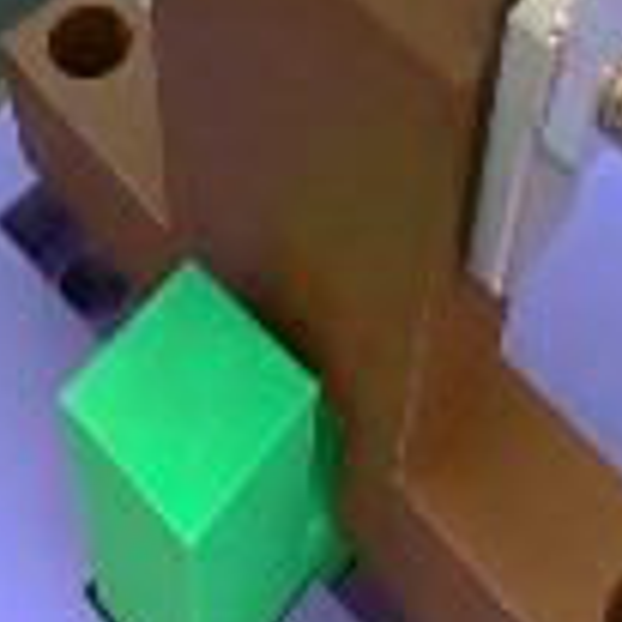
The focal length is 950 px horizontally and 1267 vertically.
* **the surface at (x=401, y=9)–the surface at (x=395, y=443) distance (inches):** 2.4
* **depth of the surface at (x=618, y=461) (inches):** 8.5
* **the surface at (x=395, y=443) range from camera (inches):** 6.1
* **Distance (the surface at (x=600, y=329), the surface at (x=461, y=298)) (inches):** 4.1
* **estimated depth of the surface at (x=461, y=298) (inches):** 5.6
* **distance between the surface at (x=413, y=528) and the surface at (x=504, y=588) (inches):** 0.7
